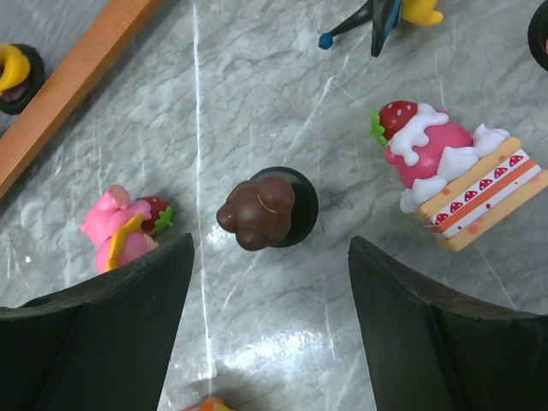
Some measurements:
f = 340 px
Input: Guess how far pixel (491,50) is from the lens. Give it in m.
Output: Somewhere near 0.172 metres.
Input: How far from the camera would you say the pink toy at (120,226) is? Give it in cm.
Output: 18.0 centimetres.
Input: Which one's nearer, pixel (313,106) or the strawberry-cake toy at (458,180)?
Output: The strawberry-cake toy at (458,180) is nearer the lens.
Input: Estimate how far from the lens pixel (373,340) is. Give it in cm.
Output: It's about 11.1 centimetres away.
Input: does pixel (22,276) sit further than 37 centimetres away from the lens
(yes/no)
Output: no
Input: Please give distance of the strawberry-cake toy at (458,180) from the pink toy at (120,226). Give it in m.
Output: Approximately 0.167 metres.
